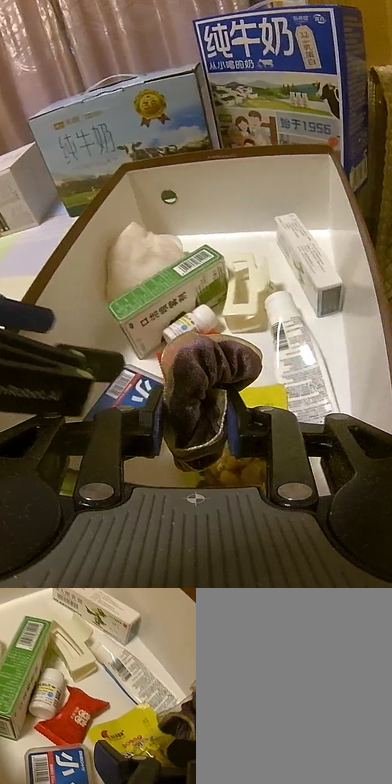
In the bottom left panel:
Q1. need distance the white carton at [95, 607] to the red sachet at [70, 717]
A1. About 15 centimetres.

Q2. From this vantage point, how far off is the yellow packet at [129, 735]?
A2. About 27 centimetres.

Q3. What's the camera's distance to the green carton at [16, 677]?
A3. About 23 centimetres.

